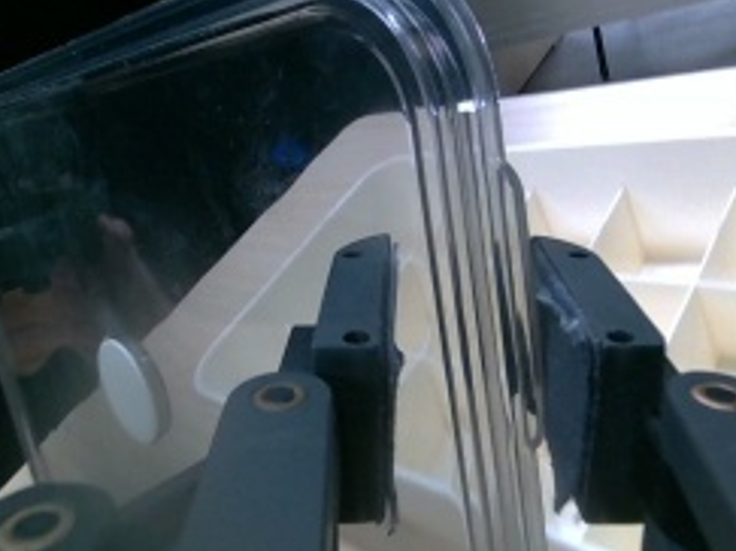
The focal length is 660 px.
Which has the larger depth value, the spot at column 219, row 155 or the spot at column 564, row 382? Reply in plain English. It's the spot at column 219, row 155.
which is nearer, the spot at column 583, row 13 or the spot at column 619, row 234
Reply in plain English. Going with the spot at column 619, row 234.
Out of the spot at column 676, row 352 and the spot at column 576, row 458, which one is the farther away? Reply in plain English. It's the spot at column 676, row 352.
